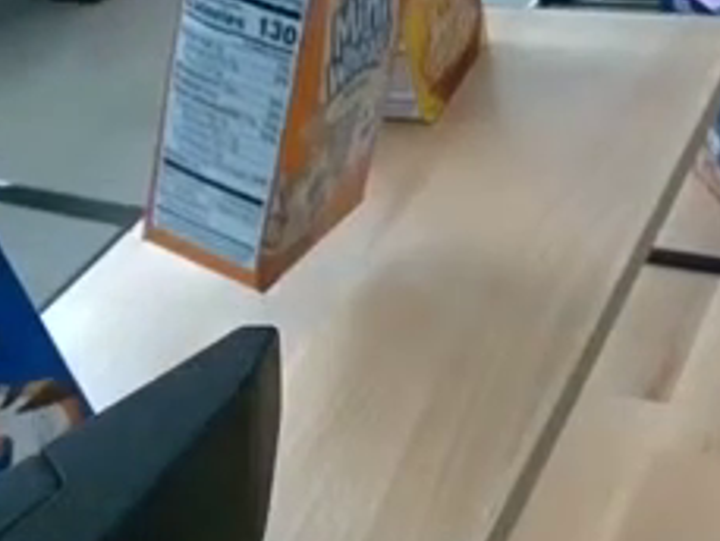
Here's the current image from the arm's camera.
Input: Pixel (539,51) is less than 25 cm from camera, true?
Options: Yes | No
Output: No
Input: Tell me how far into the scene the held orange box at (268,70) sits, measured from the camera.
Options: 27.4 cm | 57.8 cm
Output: 27.4 cm
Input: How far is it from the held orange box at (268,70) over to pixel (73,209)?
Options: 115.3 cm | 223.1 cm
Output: 223.1 cm
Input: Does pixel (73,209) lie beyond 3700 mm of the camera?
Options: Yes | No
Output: No
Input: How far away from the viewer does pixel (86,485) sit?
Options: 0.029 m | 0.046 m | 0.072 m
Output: 0.072 m
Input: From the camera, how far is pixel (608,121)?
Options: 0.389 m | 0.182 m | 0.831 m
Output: 0.389 m
